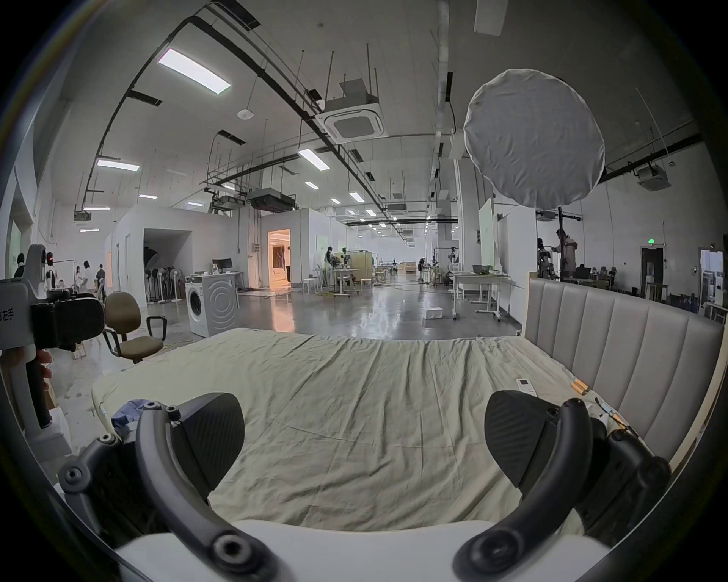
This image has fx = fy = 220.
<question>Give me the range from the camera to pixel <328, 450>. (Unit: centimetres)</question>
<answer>It's 41.8 cm away.</answer>
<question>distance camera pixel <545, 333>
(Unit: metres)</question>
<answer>The depth is 0.799 m.</answer>
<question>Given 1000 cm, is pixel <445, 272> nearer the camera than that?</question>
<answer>yep</answer>
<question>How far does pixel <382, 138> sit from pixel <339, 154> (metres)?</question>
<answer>I'd say 2.520 m.</answer>
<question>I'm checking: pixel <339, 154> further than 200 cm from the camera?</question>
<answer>yep</answer>
